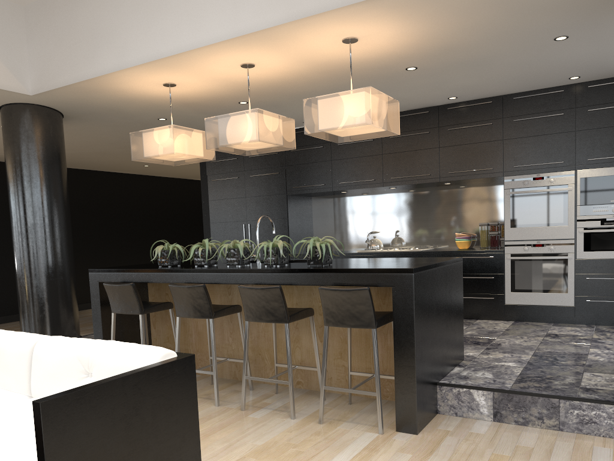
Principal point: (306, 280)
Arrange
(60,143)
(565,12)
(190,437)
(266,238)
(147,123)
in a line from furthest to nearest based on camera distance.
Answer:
(266,238) > (147,123) > (60,143) > (565,12) > (190,437)

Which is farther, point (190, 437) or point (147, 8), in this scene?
point (147, 8)

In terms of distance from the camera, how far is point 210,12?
3.90m

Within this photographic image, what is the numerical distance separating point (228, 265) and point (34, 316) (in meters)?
2.55

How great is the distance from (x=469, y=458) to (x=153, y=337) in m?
3.45

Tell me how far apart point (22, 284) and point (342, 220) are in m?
4.22

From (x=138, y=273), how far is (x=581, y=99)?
4.70 meters

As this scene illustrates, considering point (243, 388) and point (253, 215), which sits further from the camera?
point (253, 215)

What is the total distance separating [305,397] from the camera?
4.27 metres

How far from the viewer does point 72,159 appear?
9129mm

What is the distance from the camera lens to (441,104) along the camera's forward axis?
6.17 meters

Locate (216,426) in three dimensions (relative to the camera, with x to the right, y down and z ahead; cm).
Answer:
(-63, 101, 369)

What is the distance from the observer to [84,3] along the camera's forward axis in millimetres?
4576

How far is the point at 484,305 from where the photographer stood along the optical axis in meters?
6.13

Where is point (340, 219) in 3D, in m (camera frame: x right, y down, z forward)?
(0.49, -0.90, 7.73)

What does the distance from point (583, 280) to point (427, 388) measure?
119 inches

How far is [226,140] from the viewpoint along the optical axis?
430cm

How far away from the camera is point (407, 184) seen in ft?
21.2

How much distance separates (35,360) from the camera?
2902 millimetres

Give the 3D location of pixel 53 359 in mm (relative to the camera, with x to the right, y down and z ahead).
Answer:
(-1346, 417, 2812)

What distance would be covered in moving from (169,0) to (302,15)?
124 centimetres

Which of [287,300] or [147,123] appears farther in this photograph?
[147,123]

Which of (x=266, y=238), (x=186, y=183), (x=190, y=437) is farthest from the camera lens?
(x=186, y=183)
